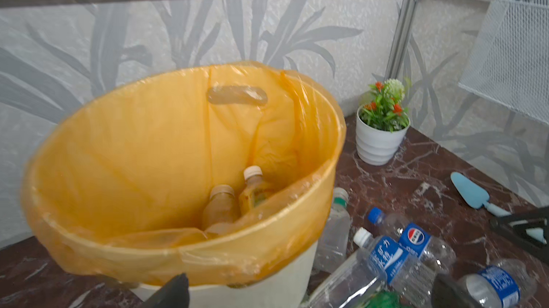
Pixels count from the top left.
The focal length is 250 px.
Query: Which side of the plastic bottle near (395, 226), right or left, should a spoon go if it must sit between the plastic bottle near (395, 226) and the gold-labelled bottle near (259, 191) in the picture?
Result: left
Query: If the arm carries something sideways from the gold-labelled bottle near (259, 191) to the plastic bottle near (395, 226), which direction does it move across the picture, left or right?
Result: right
